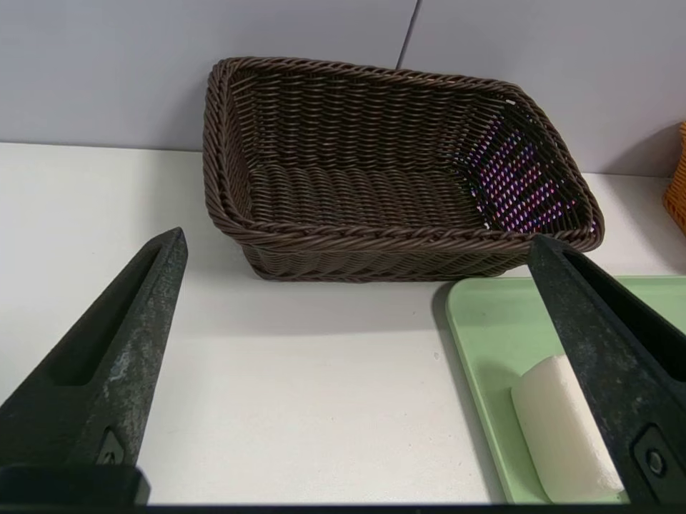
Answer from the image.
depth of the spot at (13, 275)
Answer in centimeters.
33.5
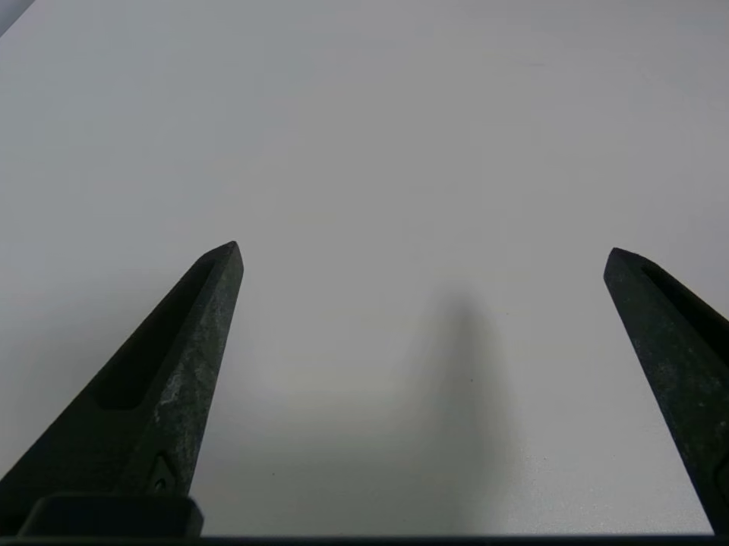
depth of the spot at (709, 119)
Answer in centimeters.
23.7
